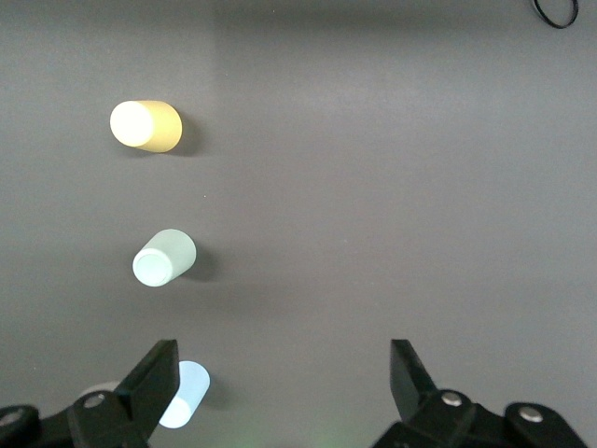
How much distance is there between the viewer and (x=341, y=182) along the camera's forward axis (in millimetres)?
562

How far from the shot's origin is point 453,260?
0.593 metres

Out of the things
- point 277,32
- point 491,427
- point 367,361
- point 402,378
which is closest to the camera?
point 491,427

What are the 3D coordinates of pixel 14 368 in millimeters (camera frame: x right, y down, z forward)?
(-499, 249, 624)

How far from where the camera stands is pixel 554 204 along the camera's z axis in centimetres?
57.4

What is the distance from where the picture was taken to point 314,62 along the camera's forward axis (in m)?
0.523

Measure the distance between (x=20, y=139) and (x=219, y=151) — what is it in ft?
0.984

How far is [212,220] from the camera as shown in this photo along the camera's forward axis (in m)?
0.573

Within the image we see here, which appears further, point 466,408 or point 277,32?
point 277,32

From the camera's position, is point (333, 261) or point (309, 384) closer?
point (333, 261)

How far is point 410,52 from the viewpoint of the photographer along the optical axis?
1.712ft

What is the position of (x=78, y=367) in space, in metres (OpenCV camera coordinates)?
(-0.389, 0.249, 0.626)

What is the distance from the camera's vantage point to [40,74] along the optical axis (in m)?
0.521

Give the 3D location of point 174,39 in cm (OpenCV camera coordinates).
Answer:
(-18.1, -26.6, 51.4)

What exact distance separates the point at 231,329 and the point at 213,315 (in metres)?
0.039

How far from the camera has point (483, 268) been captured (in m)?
0.597

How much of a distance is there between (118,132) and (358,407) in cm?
59.6

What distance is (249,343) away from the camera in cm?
62.1

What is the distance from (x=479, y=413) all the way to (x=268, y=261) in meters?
0.497

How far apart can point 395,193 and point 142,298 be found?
0.448 metres

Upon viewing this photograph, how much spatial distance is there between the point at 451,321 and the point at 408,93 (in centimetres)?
38.3

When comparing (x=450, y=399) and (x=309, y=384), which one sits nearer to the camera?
(x=450, y=399)

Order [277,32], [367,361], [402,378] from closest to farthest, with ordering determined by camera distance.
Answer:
[402,378] → [277,32] → [367,361]
